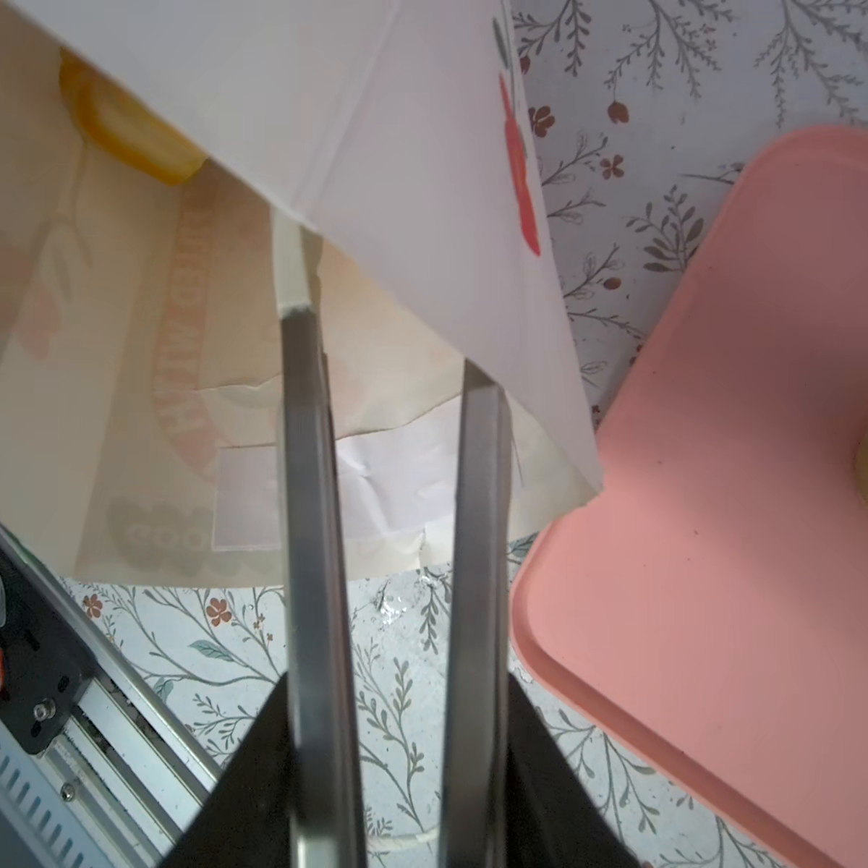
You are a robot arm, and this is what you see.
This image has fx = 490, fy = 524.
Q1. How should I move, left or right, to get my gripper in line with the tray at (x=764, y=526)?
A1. right

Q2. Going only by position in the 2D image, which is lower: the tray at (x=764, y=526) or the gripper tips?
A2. the gripper tips

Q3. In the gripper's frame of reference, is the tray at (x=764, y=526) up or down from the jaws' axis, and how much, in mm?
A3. down 50

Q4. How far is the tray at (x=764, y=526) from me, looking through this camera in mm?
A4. 218

